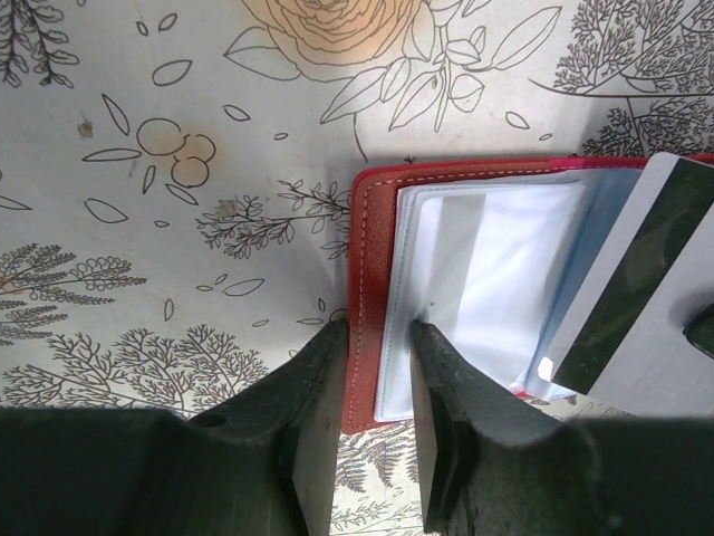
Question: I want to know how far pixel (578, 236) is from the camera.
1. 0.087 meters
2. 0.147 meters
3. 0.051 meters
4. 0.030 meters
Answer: 2.

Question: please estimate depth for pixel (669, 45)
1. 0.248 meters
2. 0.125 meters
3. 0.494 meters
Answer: 2.

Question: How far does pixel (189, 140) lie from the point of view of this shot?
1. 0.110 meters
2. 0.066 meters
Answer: 1.

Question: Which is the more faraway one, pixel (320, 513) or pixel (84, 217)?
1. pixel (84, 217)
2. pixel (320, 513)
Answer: 1.

